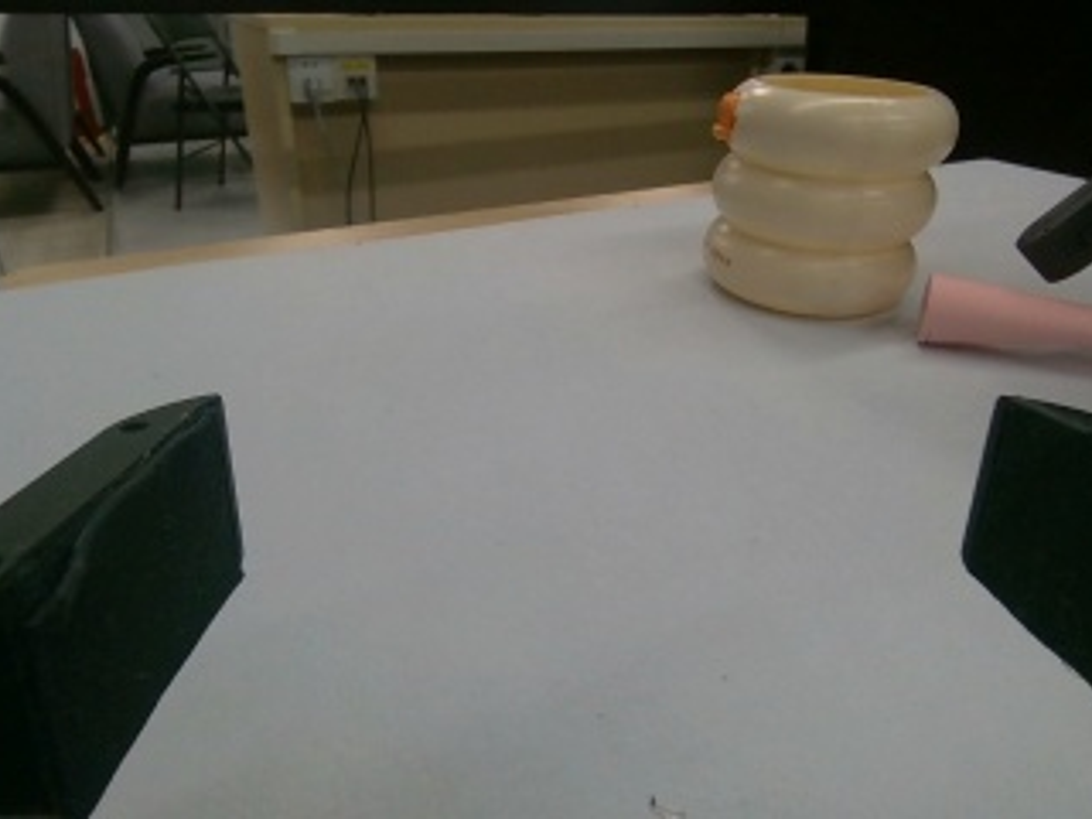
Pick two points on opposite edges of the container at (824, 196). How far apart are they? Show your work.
True size ≈ 9.7 cm
Edges: (716, 187), (933, 206)
Apparent size = √((933 - 716)² + (206 - 187)²) = 218 px
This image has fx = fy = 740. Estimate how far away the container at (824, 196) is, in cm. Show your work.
Distance = focal length · true size / apparent size = 740 · 9.7 / 218 = 32.9 cm
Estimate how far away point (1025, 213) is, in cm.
52.5
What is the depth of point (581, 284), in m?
0.395
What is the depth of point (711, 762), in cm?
15.6
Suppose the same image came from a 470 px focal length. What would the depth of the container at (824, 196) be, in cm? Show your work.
Distance = focal length · true size / apparent size = 470 · 9.7 / 218 = 20.9 cm
